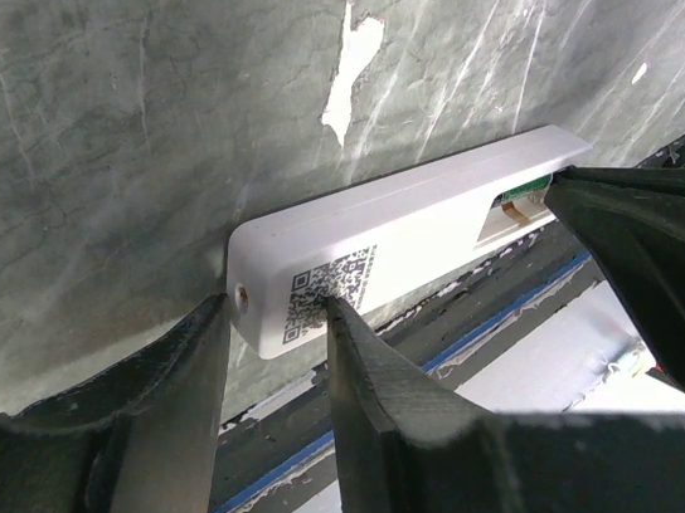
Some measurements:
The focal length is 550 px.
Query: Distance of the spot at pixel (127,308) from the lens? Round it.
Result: 13 centimetres
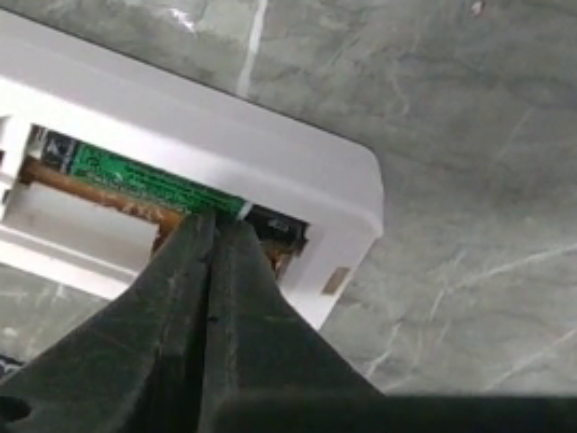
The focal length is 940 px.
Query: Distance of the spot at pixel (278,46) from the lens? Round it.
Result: 15 centimetres
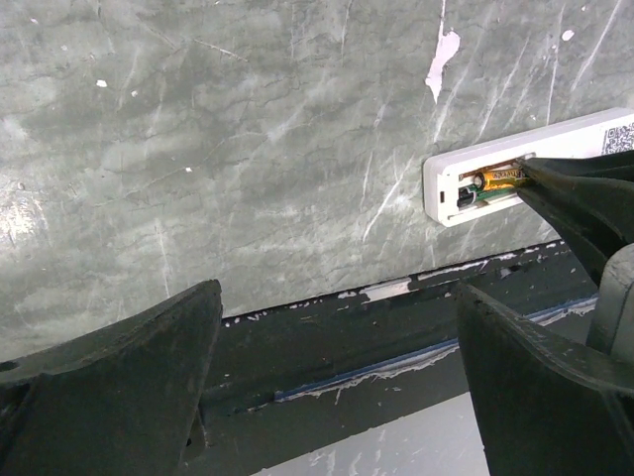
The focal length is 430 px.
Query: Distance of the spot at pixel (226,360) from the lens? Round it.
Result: 24 centimetres
